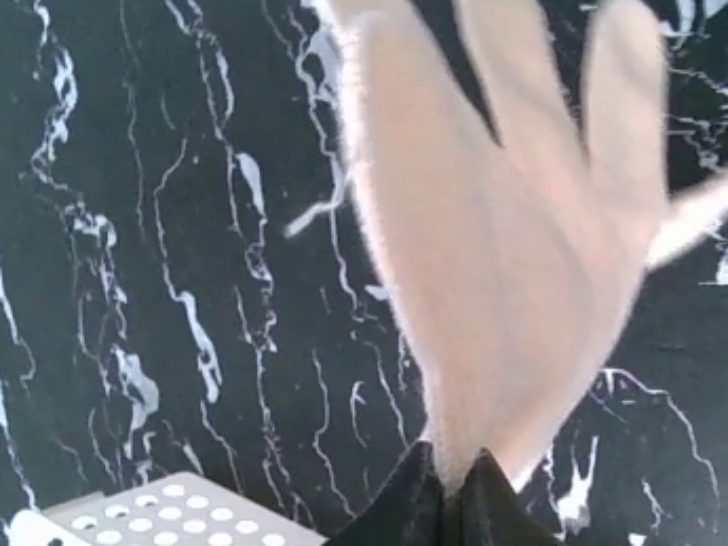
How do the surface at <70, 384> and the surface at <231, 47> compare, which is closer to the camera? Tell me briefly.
the surface at <231, 47>
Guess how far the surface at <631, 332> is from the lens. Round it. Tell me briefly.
Around 0.27 m.
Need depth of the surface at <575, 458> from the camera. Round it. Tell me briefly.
0.28 m.
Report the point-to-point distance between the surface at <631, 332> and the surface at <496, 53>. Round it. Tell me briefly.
About 0.10 m, straight-line.
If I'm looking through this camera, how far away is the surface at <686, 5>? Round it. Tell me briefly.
Looks like 0.25 m.
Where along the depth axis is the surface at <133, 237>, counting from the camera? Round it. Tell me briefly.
0.41 m from the camera.
